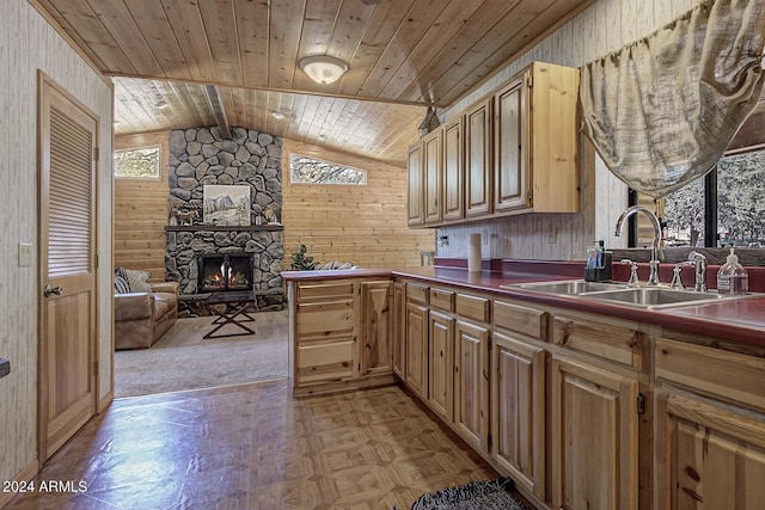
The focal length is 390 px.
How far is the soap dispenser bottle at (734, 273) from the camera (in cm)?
147.4
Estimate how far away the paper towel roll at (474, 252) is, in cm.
302.3
